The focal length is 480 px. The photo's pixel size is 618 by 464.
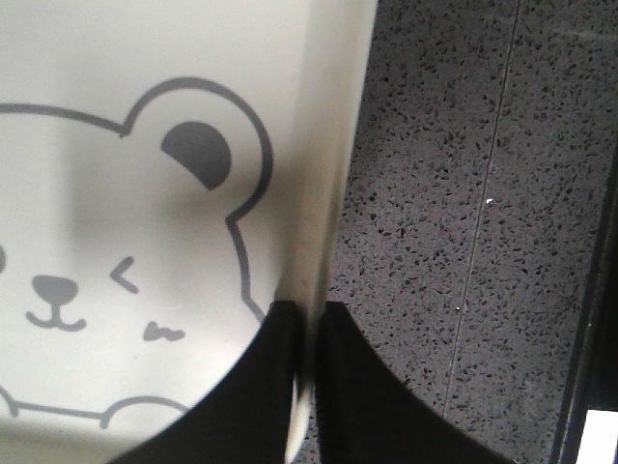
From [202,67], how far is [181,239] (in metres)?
0.04

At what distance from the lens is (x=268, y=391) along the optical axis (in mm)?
77

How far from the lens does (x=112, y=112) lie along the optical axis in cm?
12.1

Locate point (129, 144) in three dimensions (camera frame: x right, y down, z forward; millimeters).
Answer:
(-46, -18, 123)

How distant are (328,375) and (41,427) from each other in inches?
4.13

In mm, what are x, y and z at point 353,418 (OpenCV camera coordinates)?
(6, 29, 70)

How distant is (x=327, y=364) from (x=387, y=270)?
0.396 feet

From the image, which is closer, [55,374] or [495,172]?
[55,374]

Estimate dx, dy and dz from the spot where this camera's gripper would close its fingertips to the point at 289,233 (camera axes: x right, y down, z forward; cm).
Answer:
(-0.6, -2.5, 0.8)

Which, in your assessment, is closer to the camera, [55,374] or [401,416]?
[401,416]

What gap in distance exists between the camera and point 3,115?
0.12 m

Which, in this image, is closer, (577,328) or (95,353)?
(95,353)

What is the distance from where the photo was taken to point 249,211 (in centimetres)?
12.7

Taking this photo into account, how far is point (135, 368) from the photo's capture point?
0.14 m

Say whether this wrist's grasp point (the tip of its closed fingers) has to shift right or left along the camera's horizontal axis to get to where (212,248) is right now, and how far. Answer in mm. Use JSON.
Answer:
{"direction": "left", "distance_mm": 27}

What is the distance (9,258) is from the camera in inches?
5.12

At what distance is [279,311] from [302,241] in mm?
26

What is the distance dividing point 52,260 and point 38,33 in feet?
0.19

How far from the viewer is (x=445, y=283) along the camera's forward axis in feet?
0.69

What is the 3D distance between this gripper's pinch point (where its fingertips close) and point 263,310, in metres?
0.02

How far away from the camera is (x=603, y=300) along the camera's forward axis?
0.22 m

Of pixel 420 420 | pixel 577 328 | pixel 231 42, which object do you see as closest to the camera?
pixel 420 420

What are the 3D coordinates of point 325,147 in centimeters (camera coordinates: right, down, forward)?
(0.4, -1.8, 12.7)

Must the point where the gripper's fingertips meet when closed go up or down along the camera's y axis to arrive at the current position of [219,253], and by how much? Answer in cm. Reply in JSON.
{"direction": "up", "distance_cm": 2.0}

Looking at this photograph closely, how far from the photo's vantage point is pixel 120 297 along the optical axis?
13.2cm

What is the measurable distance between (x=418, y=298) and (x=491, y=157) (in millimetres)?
68

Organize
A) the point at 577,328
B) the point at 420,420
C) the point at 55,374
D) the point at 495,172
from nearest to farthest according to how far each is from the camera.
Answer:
the point at 420,420
the point at 55,374
the point at 495,172
the point at 577,328
